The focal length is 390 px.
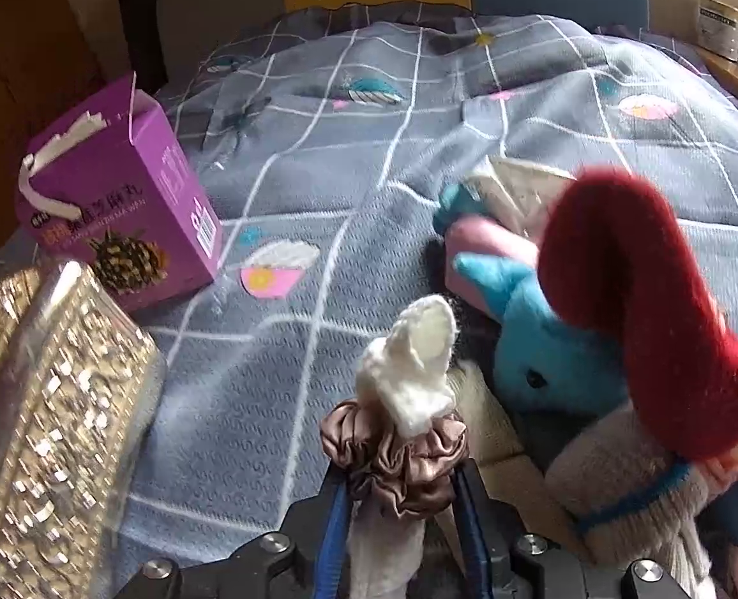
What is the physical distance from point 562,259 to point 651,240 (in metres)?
0.026

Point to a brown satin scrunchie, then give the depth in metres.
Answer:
[398, 462], 0.097 metres

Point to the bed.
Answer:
(404, 111)

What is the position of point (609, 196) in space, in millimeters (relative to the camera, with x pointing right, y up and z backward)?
(53, 25, -74)

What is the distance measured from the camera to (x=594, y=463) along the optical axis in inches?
4.24

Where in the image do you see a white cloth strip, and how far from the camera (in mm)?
(410, 367), 104 mm

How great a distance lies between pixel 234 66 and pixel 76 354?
625 millimetres

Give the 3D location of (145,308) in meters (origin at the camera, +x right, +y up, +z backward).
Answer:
(-0.160, 0.000, -0.249)

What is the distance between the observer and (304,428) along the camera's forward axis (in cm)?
17.4

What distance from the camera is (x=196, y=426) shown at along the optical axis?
182 mm

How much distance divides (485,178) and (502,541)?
176mm

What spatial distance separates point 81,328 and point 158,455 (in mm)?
79

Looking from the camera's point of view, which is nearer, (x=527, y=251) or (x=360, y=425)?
(x=360, y=425)

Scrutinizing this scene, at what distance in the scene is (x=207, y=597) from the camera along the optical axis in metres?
0.055

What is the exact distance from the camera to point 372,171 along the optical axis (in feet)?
0.993

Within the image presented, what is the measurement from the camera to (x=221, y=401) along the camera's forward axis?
0.188 meters

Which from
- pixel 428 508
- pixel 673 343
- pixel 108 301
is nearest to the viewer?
pixel 673 343

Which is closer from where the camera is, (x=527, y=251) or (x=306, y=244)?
(x=527, y=251)

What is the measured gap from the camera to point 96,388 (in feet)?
0.486

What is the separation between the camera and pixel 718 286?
179 millimetres
